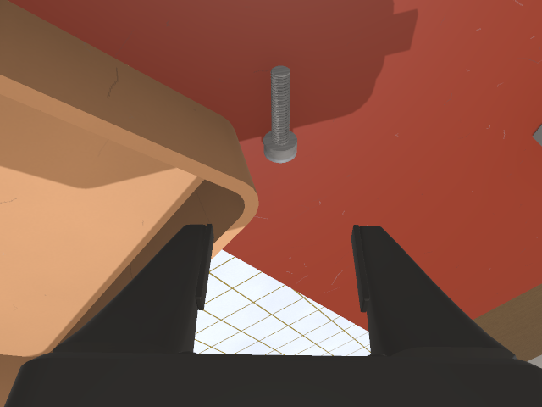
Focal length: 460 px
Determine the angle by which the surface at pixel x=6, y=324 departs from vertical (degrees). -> ~90°
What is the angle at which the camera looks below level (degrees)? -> ~40°
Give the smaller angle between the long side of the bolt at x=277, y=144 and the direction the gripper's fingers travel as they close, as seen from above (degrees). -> ~90°
